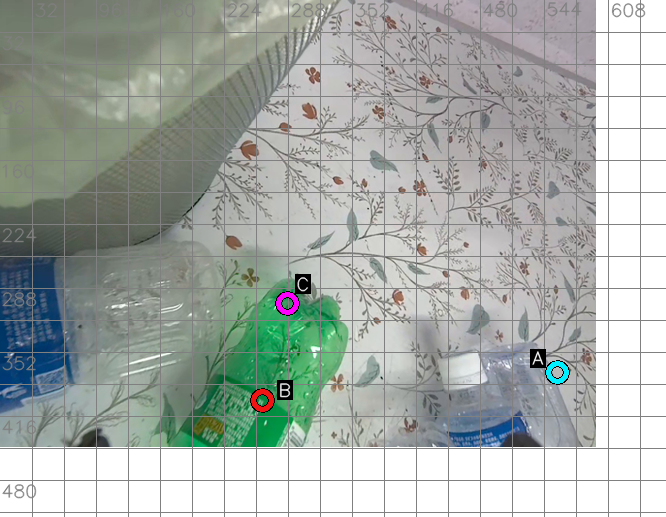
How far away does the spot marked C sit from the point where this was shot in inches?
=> It's 9.4 inches away.
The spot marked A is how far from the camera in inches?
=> It's 14.6 inches away.
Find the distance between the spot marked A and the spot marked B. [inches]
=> Estimated: 12.3 inches.
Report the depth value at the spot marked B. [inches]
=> Around 8.1 inches.
